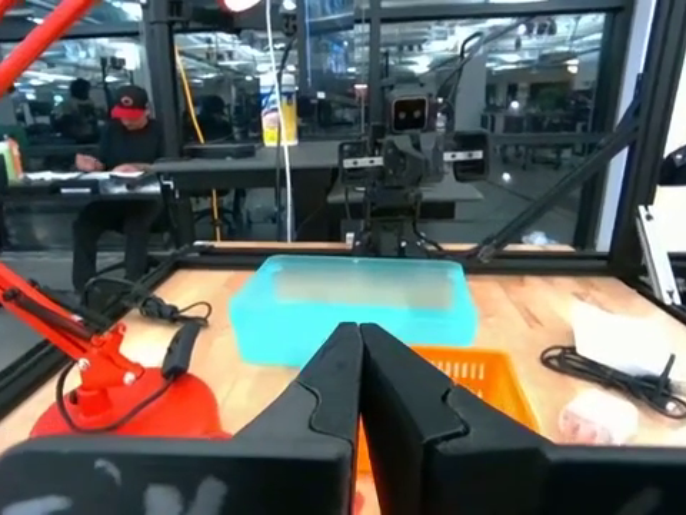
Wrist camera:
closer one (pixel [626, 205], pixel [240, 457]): pixel [240, 457]
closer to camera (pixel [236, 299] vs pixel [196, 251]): pixel [236, 299]
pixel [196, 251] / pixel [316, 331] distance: 44.8 centimetres
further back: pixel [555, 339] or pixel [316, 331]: pixel [555, 339]
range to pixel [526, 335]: 56.2 centimetres
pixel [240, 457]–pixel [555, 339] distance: 58.5 centimetres
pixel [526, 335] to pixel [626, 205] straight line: 31.8 centimetres
